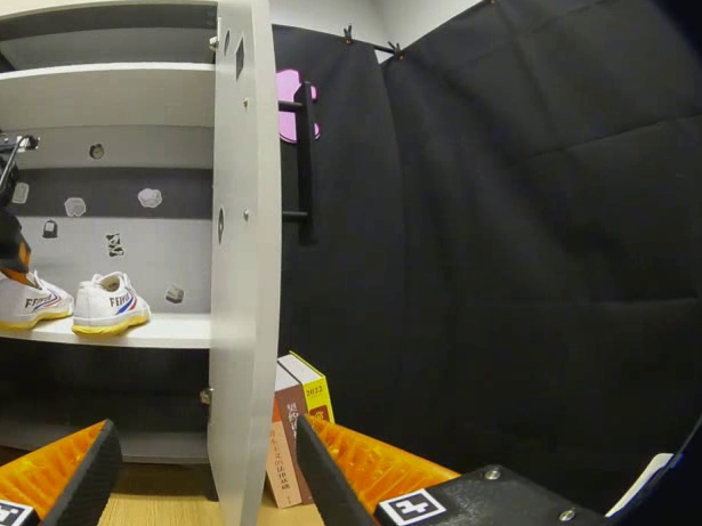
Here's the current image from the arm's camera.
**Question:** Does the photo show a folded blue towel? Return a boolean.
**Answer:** false

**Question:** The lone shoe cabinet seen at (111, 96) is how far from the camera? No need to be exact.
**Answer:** roughly 48 cm

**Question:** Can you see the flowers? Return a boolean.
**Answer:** false

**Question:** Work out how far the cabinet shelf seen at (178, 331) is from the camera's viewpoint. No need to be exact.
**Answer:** roughly 47 cm

